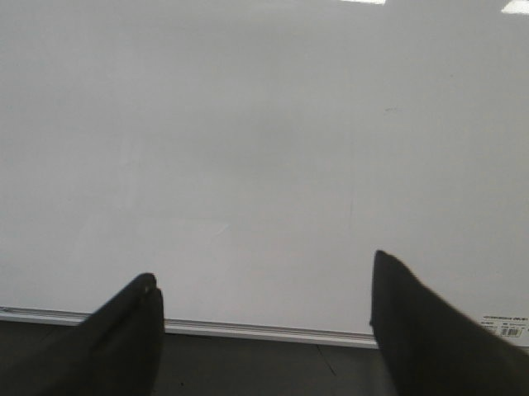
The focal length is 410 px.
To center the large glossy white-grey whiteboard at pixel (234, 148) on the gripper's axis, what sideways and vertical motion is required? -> left: 3.0 cm, then down: 2.4 cm
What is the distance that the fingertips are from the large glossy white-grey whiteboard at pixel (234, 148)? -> 25.8 cm
